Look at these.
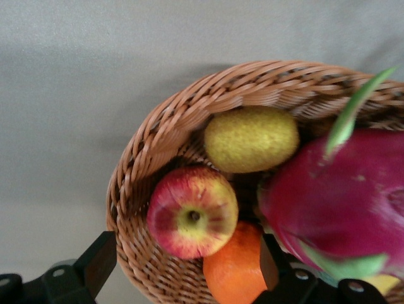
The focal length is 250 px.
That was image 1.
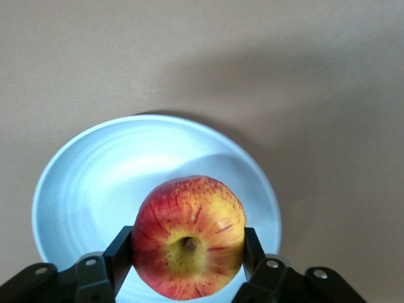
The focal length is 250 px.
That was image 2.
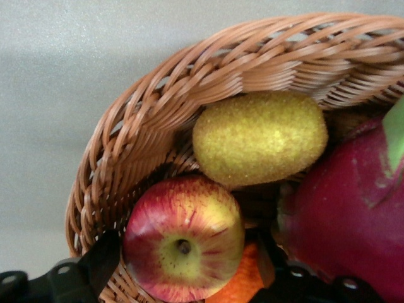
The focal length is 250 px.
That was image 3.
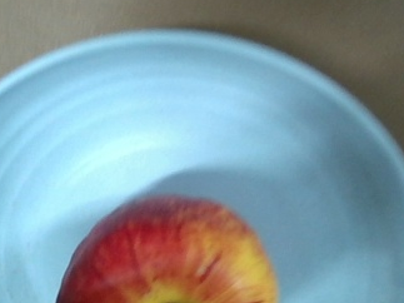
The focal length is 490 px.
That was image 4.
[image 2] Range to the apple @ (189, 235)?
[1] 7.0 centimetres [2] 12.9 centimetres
2
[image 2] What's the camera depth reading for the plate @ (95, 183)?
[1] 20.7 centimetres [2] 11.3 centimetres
1
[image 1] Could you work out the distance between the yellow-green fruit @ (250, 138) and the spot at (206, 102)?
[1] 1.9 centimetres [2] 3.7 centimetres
2
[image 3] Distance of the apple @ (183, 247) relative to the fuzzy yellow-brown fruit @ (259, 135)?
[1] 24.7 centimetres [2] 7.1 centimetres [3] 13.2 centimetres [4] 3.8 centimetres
2
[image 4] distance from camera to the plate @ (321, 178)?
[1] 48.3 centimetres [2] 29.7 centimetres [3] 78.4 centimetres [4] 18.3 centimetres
4
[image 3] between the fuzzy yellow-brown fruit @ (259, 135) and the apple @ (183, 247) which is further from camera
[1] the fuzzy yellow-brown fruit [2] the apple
2
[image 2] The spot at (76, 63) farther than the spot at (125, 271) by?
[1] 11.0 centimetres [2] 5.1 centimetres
2
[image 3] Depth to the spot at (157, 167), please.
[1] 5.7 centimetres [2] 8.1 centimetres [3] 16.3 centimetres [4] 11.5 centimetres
3
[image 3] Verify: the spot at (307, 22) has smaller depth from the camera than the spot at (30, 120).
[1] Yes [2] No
1
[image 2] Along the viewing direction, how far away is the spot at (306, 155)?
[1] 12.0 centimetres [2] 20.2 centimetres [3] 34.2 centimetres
2
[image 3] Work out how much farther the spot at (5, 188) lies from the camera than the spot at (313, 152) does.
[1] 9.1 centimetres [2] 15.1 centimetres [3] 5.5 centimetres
1
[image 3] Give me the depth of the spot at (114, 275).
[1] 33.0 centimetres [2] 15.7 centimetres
2
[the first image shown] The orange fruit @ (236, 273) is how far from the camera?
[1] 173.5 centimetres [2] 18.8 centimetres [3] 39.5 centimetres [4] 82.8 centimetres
2
